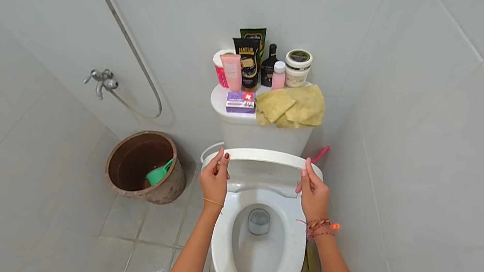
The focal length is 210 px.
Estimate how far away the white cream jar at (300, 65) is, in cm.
68.0
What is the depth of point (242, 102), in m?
0.66
